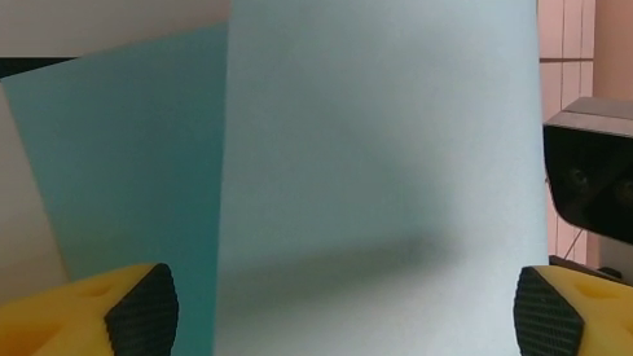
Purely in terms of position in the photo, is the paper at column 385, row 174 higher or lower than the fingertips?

The paper at column 385, row 174 is higher in the photo.

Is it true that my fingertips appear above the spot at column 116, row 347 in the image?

Yes.

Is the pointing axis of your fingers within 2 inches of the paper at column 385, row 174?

Yes.

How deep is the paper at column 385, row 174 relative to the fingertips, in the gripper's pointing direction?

Approx. 1 centimetre.

